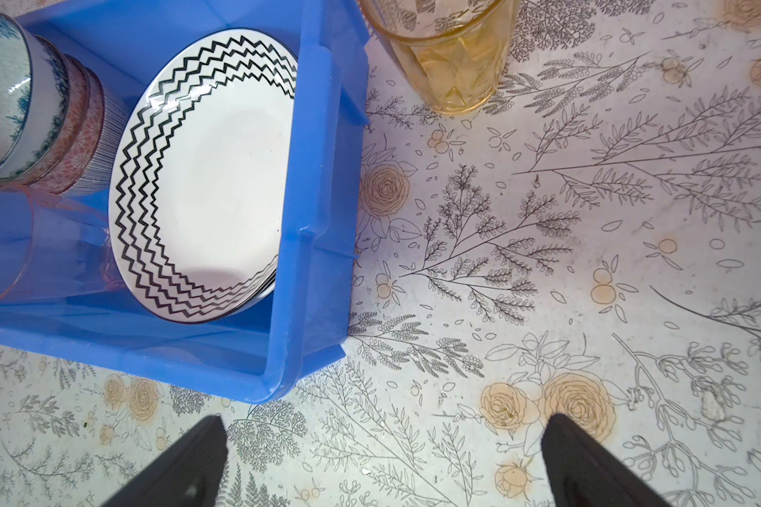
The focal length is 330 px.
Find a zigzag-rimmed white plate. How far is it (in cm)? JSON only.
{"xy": [202, 157], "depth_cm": 28.7}
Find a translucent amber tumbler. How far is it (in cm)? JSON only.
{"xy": [440, 10], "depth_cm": 25.0}
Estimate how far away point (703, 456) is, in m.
0.17
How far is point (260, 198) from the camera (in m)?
0.26
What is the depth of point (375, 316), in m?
0.24
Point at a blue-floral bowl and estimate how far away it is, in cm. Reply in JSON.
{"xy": [0, 90], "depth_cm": 28.3}
